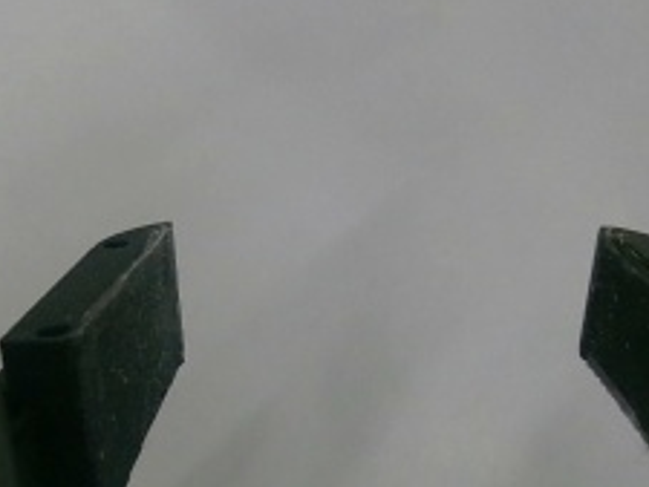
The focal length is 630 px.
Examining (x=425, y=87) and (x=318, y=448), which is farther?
(x=425, y=87)

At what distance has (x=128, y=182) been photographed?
187mm

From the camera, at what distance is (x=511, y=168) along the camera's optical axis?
0.662ft

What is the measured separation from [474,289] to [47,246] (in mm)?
121

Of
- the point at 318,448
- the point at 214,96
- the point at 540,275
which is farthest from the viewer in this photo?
the point at 214,96

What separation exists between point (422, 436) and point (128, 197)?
4.22 inches

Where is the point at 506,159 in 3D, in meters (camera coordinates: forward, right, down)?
(0.203, 0.059, -0.027)

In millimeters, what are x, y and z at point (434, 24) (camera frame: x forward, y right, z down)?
(229, 40, -78)

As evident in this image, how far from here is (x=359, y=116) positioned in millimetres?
206

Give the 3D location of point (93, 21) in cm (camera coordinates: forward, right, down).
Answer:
(21.6, -7.7, -7.4)

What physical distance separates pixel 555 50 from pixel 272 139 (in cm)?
11.0

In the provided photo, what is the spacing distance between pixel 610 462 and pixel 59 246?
0.160 metres

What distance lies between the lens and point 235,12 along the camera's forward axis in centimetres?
22.3

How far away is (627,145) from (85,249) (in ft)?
0.575

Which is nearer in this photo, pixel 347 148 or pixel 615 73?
pixel 347 148

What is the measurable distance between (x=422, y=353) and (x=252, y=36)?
0.123 m

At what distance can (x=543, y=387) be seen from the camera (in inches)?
6.59

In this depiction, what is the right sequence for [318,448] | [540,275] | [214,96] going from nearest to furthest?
[318,448] → [540,275] → [214,96]

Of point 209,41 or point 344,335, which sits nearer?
point 344,335

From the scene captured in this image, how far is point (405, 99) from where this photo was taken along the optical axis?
8.32 inches

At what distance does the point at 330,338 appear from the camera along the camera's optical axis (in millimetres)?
169

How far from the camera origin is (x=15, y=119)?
0.195 metres

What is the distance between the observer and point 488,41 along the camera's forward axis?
227 mm
